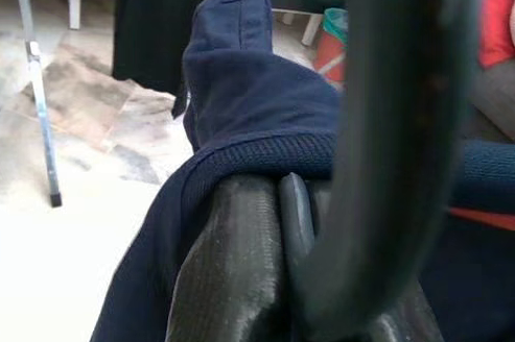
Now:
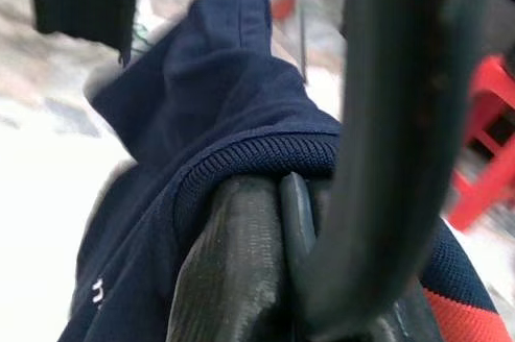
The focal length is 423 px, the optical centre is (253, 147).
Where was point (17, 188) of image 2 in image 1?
[81, 228]
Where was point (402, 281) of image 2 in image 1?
on the gripper
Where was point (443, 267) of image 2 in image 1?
on the gripper
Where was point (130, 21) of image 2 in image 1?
hidden
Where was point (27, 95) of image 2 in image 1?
[100, 140]
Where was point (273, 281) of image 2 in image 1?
moved
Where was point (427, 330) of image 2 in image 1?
on the gripper
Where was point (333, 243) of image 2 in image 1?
on the gripper
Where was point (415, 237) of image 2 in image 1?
on the gripper
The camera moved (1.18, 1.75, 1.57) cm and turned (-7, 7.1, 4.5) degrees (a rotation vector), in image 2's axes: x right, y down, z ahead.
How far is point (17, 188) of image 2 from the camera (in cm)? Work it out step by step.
Match in image 1: (81, 228)
Lens distortion: small
With the camera's turn undone = (81, 228) rotated by (7, -7.1, -4.5) degrees = (26, 194)
Shift in x = 26 - 17 = 9 px, too small to triangulate
Depth ≈ 89.8 cm
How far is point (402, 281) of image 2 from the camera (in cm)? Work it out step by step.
Match in image 1: it moves with the camera, so can't triangulate
Depth ≈ 5.6 cm
